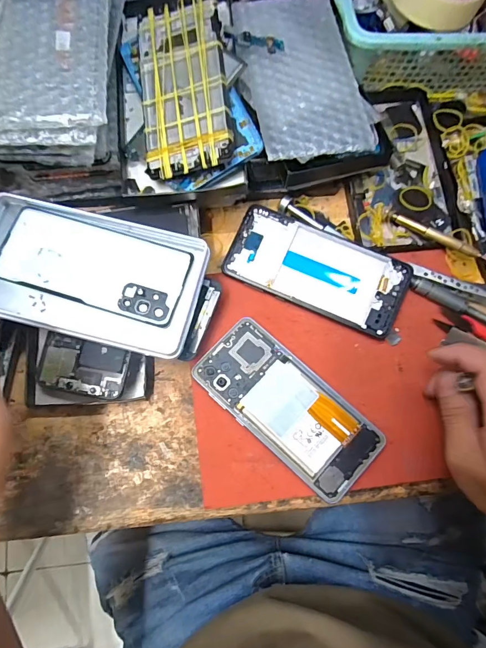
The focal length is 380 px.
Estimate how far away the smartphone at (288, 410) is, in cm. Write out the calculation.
Opposite edges: (217, 343), (361, 474)
Physical size across the view ≈ 16.2 cm
Size in pixels = √((361 - 217)² + (474 - 343)²) = 195 px
Distance from the camera = focal length · physical size / size in pixels = 380 · 16.2 / 195 = 31.6 cm
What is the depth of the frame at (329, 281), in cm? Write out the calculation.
Opposite edges: (235, 236), (401, 306)
Physical size across the view ≈ 16.1 cm
Size in pixels = √((401 - 235)² + (306 - 236)²) = 180 px
Distance from the camera = focal length · physical size / size in pixels = 380 · 16.1 / 180 = 34.0 cm
